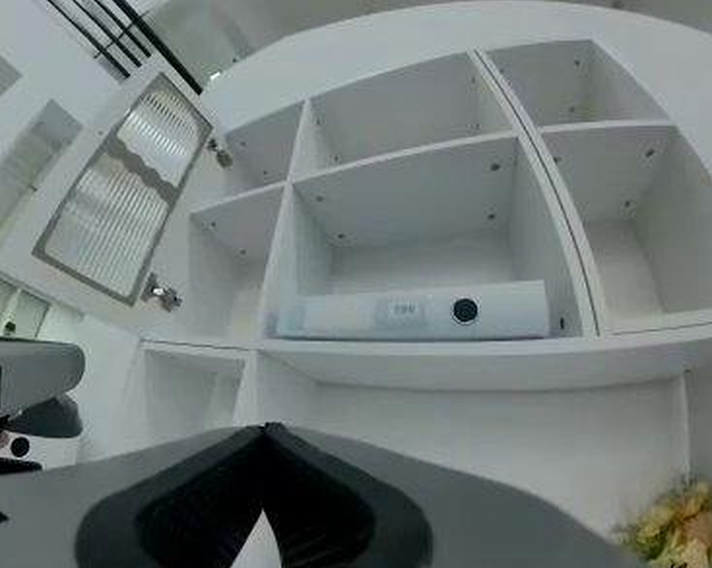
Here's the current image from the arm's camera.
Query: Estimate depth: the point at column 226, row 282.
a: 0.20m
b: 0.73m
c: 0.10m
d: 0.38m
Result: b
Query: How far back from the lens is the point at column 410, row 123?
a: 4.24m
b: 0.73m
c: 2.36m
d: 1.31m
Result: b
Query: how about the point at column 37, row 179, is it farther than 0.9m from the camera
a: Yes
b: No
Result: a
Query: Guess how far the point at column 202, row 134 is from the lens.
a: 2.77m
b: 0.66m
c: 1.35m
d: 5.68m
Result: b
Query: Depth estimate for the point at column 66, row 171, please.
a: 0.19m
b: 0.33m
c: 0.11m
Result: b
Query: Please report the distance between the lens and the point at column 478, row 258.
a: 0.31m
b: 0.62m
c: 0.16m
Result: b
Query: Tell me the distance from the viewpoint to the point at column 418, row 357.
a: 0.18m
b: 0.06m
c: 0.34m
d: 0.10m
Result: c
